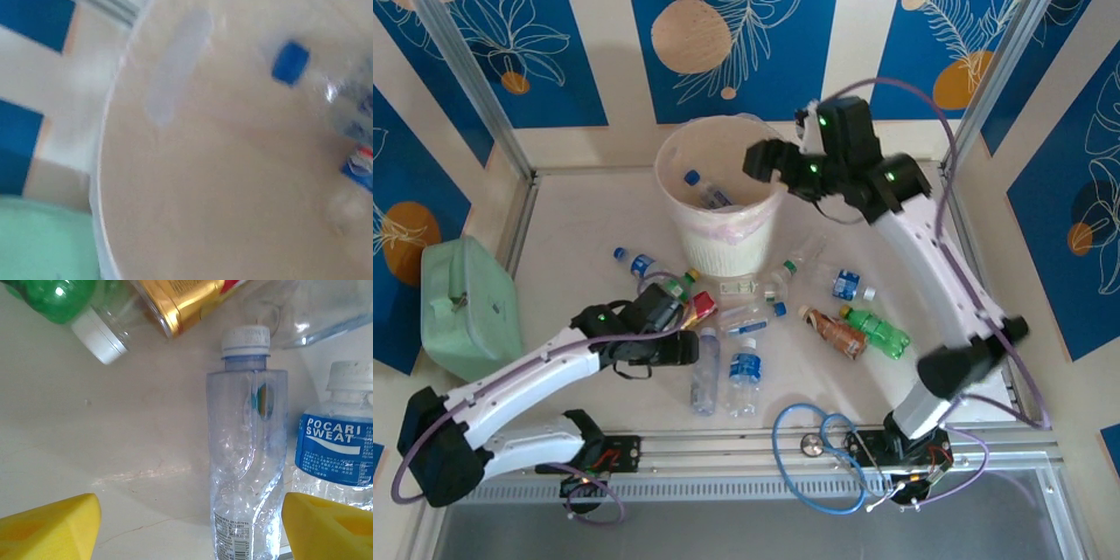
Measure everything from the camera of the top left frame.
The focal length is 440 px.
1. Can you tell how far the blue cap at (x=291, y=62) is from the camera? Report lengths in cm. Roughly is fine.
~35 centimeters
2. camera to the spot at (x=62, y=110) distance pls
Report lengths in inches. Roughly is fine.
~31 inches
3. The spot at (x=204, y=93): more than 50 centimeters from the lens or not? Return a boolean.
false
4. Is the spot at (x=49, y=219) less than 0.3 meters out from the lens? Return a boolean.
false
